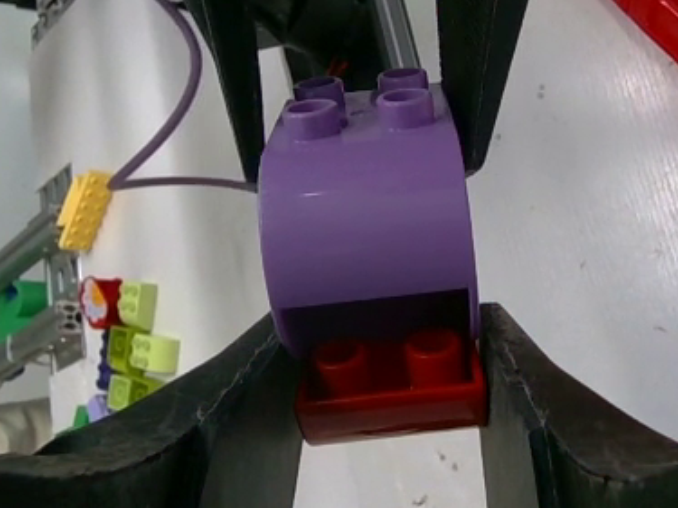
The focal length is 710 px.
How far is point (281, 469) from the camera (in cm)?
11.2
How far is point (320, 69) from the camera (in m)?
0.57
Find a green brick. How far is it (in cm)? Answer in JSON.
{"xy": [140, 295], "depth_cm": 70.1}
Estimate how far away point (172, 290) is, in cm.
69.3
